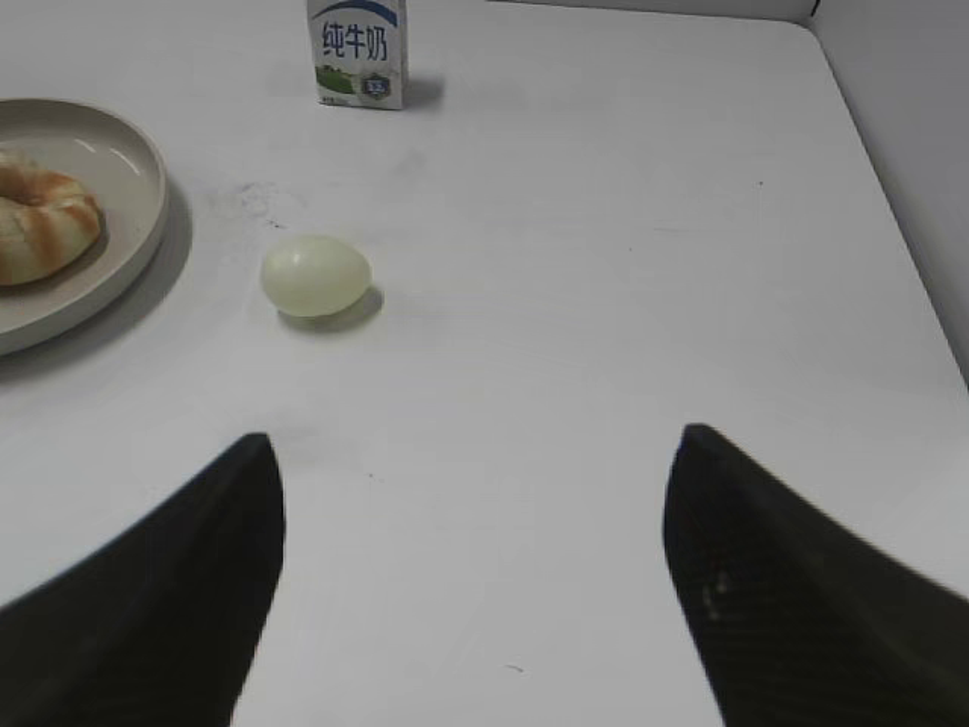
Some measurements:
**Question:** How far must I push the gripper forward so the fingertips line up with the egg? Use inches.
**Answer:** 9.9in

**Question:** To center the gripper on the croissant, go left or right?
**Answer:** Left

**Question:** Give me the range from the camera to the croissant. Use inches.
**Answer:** 15.7in

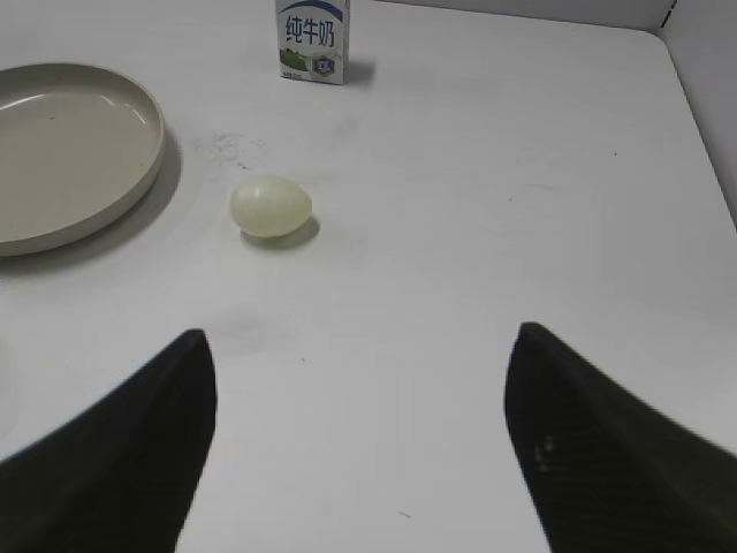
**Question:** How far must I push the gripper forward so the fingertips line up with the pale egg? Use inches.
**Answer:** 10.1in

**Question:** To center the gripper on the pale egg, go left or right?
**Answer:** Left

